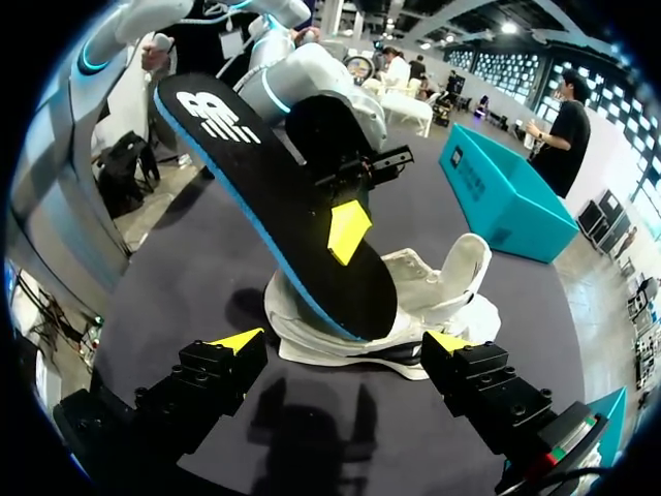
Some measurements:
How far back from the lens is the surface at (x=241, y=264)?
Answer:
It's 0.288m away.
Estimate the camera's range to the surface at (x=233, y=352).
Answer:
The camera is 0.072m from the surface at (x=233, y=352).
what depth is the surface at (x=342, y=237) at
Answer:
Maybe 0.141m.
Please tell me the depth of the surface at (x=345, y=206) as seen from the camera.
Answer:
Close to 0.150m.
